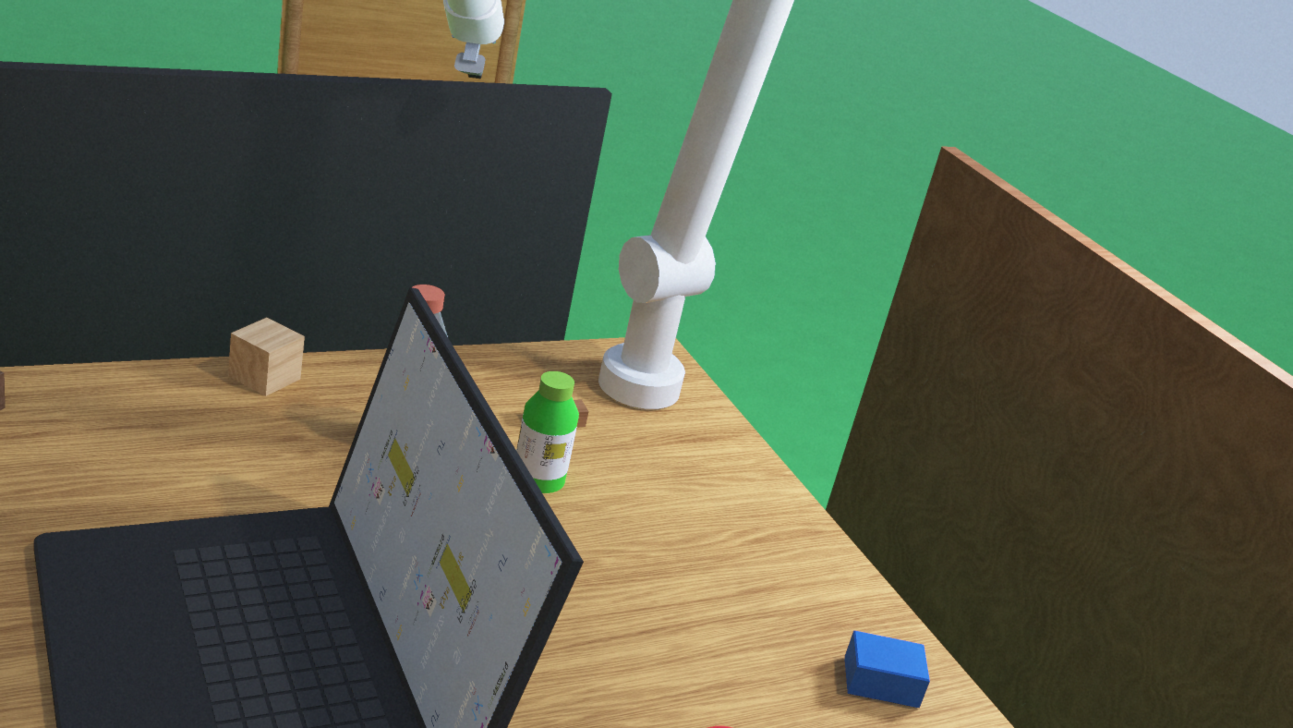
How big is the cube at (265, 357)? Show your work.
Physical size ≈ 7.3 cm
Edge pixels: (262, 393), (269, 319)
Size in the image = √((269 − 262)² + (393 − 319)²) = 74 px
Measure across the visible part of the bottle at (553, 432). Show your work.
Physical size ≈ 4.8 cm
Edge pixels: (521, 426), (574, 436)
Size in the image = √((574 − 521)² + (436 − 426)²) = 54 px
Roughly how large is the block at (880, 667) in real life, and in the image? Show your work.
Physical size ≈ 6.6 cm
Edge pixels: (845, 660), (928, 677)
Size in the image = √((928 − 845)² + (677 − 660)²) = 85 px
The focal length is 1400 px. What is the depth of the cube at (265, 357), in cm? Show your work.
Depth = focal length × physical size ÷ size in the image = 1400 × 7.3 ÷ 74 = 138.1 cm
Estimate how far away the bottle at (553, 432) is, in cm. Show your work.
Depth = focal length × physical size ÷ size in the image = 1400 × 4.8 ÷ 54 = 124.4 cm
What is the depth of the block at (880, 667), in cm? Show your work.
Depth = focal length × physical size ÷ size in the image = 1400 × 6.6 ÷ 85 = 108.7 cm
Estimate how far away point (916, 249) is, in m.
1.678
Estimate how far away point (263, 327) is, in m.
1.329
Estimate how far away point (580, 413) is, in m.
1.369
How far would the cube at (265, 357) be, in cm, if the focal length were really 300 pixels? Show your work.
Depth = focal length × physical size ÷ size in the image = 300 × 7.3 ÷ 74 = 29.6 cm
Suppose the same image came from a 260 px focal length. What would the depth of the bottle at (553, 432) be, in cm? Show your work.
Depth = focal length × physical size ÷ size in the image = 260 × 4.8 ÷ 54 = 23.1 cm
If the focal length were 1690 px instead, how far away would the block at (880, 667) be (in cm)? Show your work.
Depth = focal length × physical size ÷ size in the image = 1690 × 6.6 ÷ 85 = 131.2 cm
